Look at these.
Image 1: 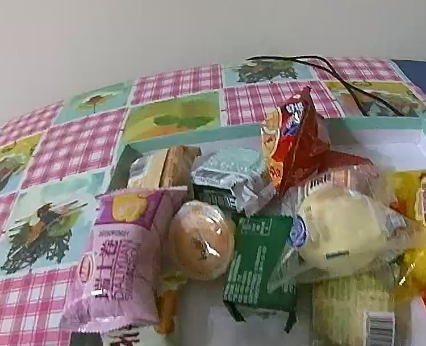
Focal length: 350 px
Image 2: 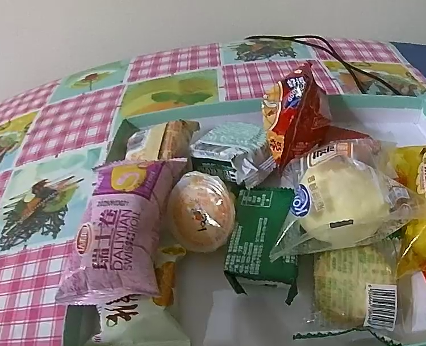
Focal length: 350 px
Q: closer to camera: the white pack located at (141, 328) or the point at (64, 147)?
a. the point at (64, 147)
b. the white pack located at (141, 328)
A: b
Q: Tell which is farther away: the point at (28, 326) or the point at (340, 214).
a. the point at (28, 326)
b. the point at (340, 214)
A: a
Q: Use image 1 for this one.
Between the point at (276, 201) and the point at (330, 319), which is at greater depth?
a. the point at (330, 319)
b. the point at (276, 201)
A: b
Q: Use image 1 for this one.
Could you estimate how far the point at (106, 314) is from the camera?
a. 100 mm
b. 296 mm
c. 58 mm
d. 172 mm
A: d
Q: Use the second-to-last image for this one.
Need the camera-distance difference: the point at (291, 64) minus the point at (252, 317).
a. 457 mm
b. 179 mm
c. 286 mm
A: c
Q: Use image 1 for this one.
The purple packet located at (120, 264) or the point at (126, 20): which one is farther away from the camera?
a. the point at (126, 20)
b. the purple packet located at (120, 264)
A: a
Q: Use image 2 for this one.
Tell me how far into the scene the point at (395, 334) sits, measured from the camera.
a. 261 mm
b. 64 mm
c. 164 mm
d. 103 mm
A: c
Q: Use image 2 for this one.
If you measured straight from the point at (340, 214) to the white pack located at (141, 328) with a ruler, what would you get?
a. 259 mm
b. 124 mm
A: b
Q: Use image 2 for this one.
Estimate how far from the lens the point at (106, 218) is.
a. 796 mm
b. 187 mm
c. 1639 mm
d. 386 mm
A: b
